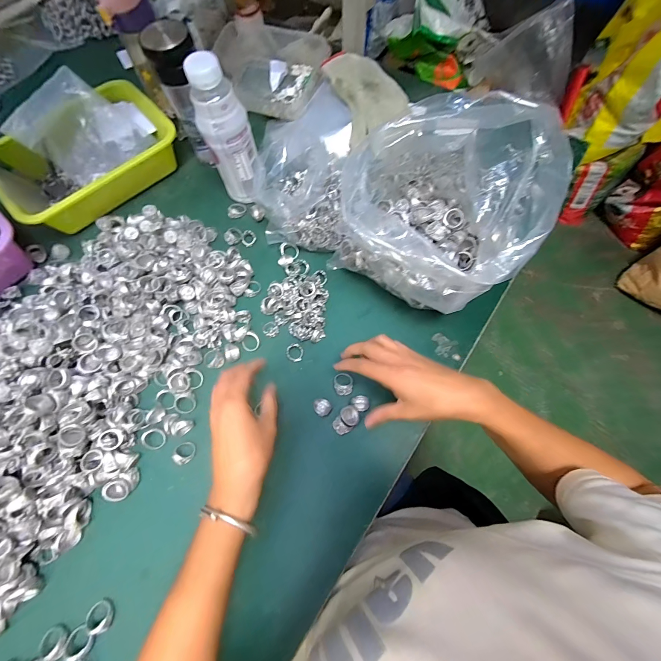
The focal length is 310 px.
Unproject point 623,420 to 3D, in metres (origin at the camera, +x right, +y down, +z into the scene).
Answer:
(1.026, 0.316, 1.094)

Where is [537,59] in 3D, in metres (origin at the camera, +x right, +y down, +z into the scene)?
(0.702, -0.918, 1.060)

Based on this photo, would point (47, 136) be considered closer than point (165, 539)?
No

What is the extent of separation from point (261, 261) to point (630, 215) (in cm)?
162.7

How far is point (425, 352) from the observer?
437mm

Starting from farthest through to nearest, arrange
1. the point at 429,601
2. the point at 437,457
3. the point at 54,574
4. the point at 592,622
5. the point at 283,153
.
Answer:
the point at 437,457 > the point at 283,153 > the point at 54,574 > the point at 429,601 > the point at 592,622

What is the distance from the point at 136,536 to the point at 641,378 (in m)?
1.63

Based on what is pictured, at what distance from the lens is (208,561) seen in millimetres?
256

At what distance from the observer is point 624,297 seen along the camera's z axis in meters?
1.25

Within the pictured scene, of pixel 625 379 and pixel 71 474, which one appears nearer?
pixel 71 474

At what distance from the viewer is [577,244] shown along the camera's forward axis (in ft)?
4.57

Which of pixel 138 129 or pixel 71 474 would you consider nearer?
pixel 71 474

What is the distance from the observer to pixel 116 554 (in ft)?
1.21

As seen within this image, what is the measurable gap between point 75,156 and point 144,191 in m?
0.10

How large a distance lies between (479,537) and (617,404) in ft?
4.10

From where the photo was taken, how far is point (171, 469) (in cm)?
39.6

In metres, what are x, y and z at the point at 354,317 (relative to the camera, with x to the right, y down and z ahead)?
(0.035, -0.018, 0.456)

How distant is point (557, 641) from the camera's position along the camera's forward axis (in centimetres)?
16.1

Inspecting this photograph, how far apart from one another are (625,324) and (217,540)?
1.61m

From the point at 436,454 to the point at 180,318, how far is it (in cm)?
91.5

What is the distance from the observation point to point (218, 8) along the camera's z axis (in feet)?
2.06

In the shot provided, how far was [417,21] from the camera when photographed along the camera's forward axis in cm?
111.1

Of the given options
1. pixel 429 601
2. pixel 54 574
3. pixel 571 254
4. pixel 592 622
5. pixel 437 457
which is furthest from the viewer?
pixel 571 254
